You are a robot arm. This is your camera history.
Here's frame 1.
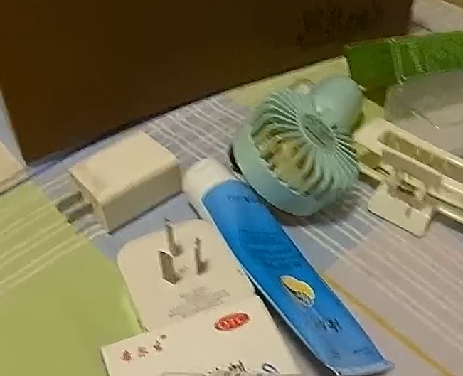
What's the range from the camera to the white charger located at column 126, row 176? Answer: 0.278 meters
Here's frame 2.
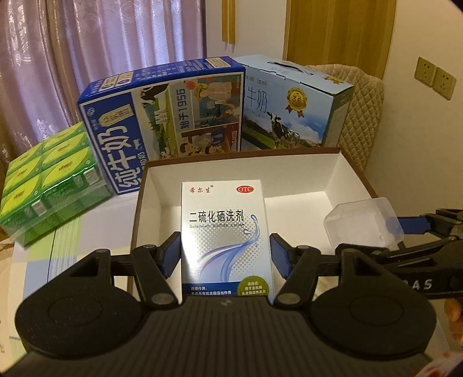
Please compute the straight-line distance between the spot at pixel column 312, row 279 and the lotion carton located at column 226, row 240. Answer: 0.080 meters
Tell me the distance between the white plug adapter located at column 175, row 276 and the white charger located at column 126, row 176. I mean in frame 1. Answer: 0.079 meters
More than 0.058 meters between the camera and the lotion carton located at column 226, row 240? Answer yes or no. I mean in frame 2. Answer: yes
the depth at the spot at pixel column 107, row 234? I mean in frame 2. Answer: 0.357 meters
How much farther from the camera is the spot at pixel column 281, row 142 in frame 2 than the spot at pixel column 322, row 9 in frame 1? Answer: 0.084 meters
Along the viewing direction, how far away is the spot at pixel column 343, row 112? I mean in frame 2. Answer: 0.388 meters
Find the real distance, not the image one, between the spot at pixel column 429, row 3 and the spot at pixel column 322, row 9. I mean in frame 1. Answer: 0.208 meters
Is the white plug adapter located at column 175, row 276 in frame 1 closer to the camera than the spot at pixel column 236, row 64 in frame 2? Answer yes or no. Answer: yes
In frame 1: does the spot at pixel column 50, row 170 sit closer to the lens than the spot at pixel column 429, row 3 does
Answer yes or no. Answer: yes
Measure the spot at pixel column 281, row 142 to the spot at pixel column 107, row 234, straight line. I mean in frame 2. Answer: 0.407 meters
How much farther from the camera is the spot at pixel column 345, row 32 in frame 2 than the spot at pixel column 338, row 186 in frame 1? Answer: 0.185 meters
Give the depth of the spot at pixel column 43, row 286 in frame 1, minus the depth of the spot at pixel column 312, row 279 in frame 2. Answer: 0.186 meters
